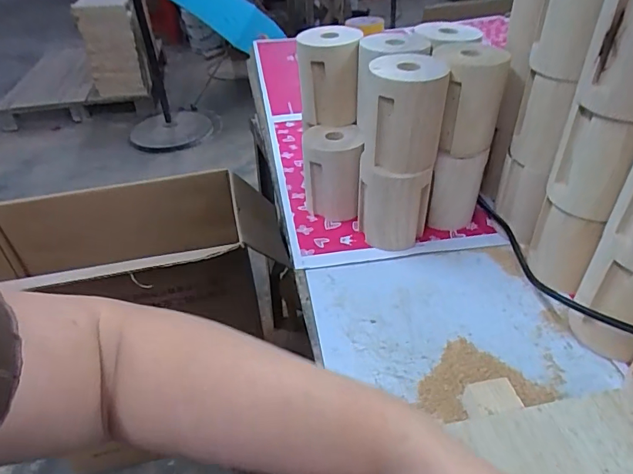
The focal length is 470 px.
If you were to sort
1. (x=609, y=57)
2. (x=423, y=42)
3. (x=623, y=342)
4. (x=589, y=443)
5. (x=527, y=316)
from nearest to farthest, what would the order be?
(x=589, y=443)
(x=609, y=57)
(x=623, y=342)
(x=527, y=316)
(x=423, y=42)

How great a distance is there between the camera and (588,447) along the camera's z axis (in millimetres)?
334

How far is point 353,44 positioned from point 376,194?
186mm

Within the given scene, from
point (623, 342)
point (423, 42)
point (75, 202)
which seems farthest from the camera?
point (75, 202)

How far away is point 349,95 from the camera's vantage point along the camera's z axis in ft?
1.938

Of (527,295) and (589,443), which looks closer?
(589,443)

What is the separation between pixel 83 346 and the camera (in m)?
0.240

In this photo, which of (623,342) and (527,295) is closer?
(623,342)

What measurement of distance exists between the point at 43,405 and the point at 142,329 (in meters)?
0.057

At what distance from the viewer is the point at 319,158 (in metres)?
0.556

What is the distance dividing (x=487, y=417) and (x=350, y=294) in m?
0.190

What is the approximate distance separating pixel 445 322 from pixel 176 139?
220.1 cm

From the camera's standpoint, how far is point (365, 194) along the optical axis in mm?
534

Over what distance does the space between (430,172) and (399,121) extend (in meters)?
0.073

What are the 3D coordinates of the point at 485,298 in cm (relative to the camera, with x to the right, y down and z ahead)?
(17.9, 6.5, 49.3)

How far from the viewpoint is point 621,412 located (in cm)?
35.4

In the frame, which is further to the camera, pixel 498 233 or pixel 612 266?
pixel 498 233

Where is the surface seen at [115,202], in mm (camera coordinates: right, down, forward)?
(-415, -71, 967)

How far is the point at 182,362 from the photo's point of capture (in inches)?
9.76

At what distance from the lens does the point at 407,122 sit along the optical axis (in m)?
0.475

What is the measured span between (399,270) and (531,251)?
0.149 metres

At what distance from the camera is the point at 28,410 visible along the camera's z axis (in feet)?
0.728

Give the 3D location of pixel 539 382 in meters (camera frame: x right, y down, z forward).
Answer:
(0.196, 0.129, 0.412)
